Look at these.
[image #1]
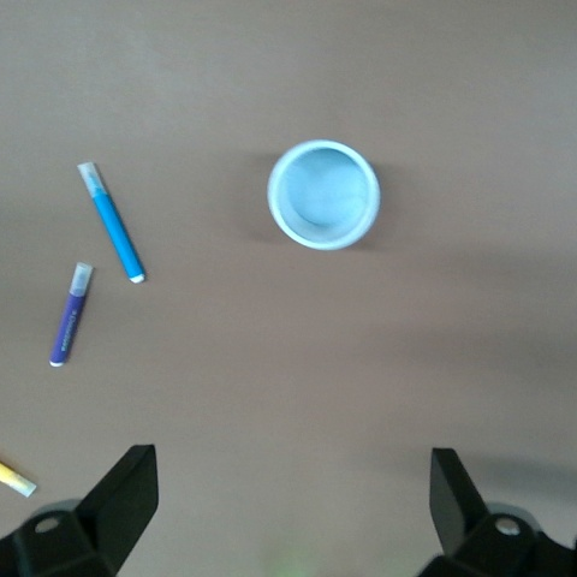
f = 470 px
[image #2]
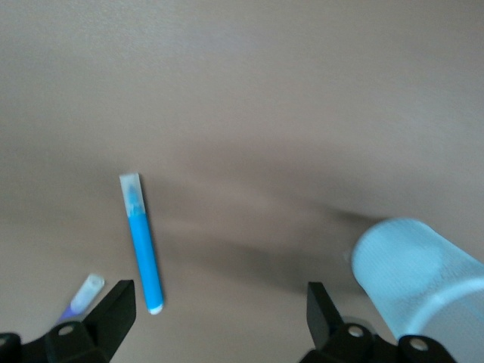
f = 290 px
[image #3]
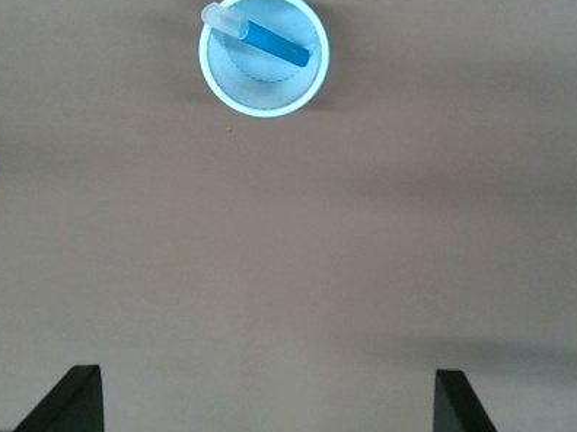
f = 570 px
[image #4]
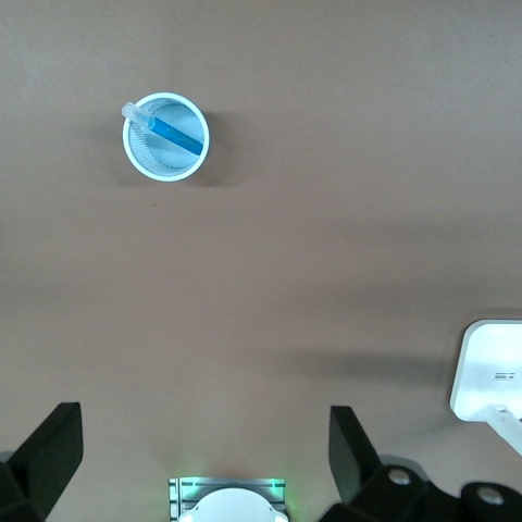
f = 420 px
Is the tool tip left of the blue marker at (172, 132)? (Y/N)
N.
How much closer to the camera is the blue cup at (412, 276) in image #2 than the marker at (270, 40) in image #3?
227 millimeters.
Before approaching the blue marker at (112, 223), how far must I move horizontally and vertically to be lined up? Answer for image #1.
217 millimeters to the left, 93 millimeters up.
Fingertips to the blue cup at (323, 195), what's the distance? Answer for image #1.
356 millimeters.
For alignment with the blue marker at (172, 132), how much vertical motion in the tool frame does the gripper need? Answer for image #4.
168 millimeters up.
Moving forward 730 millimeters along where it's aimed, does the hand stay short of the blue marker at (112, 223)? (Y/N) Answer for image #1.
N.
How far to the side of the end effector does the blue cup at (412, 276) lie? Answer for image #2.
122 millimeters to the right.
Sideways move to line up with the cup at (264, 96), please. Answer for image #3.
23 millimeters to the left.
